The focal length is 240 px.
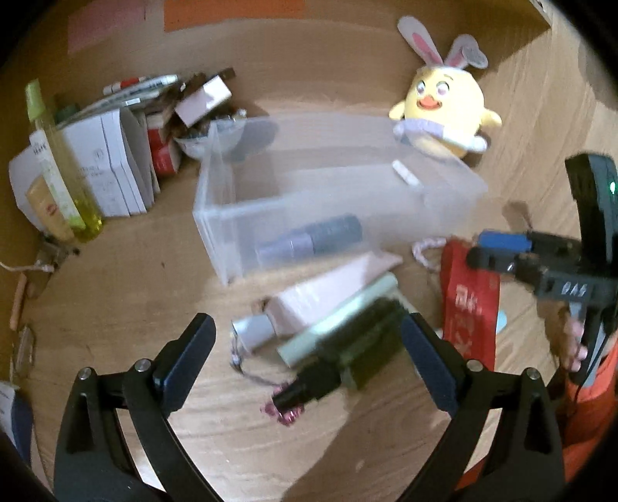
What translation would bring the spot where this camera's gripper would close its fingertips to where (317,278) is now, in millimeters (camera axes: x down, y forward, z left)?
(-13, 51, -7)

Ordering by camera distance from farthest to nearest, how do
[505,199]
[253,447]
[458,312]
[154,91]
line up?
[505,199] > [154,91] > [458,312] > [253,447]

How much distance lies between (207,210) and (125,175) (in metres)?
0.162

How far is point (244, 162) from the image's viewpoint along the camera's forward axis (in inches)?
10.56

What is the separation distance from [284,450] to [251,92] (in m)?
0.431

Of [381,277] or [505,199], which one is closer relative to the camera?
[381,277]

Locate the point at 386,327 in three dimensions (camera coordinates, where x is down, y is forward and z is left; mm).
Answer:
(46, 130, -46)

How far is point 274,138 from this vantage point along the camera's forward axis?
0.254 m

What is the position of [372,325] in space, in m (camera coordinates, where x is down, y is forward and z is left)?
(0.044, 0.131, -0.037)

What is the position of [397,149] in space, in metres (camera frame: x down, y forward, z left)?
(-0.148, 0.310, -0.130)

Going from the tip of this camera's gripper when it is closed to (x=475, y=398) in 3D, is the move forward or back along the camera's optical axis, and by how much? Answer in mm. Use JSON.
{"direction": "back", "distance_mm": 84}

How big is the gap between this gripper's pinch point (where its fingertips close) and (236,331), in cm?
5.0

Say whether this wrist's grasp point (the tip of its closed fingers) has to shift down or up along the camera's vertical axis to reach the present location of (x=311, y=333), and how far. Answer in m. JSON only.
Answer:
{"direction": "down", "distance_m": 0.021}

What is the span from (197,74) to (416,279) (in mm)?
355

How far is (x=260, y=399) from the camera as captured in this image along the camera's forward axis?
0.130m

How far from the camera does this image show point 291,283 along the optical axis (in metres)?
0.190

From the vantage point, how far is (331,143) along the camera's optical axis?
281 mm

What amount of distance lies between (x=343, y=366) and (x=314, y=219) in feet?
0.312

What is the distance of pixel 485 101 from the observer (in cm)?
28.1

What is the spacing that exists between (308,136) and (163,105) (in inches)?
7.30

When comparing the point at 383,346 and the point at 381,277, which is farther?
the point at 381,277

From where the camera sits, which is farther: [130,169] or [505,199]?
[505,199]

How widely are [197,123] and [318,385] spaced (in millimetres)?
316

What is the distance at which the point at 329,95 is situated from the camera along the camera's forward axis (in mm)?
349

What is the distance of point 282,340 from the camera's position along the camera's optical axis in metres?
0.159

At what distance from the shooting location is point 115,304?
0.523 feet

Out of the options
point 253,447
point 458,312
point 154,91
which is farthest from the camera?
point 154,91
